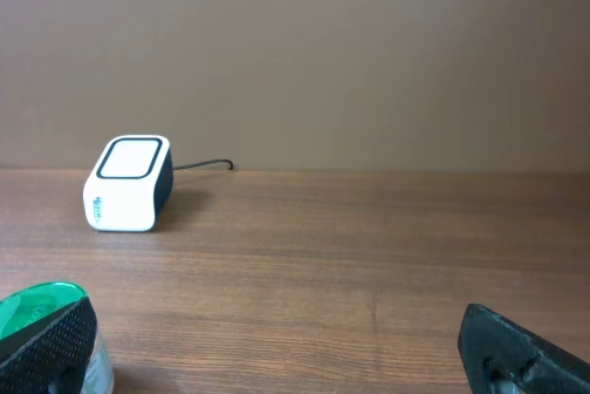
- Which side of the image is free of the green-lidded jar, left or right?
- Right
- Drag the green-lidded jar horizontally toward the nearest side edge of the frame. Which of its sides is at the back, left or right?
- Right
